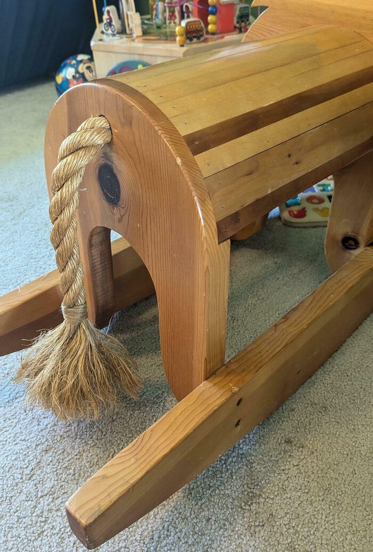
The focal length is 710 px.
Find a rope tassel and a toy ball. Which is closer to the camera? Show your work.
Rope tassel: at (75, 343), depth ≈ 78.5 cm
Toy ball: at (74, 72), depth ≈ 175.1 cm
Comparison: 78.5 < 175.1
Closer: rope tassel
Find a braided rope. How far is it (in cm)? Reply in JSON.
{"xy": [67, 211], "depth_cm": 70.8}
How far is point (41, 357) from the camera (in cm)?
80.6
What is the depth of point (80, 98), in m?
0.707
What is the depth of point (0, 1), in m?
1.662
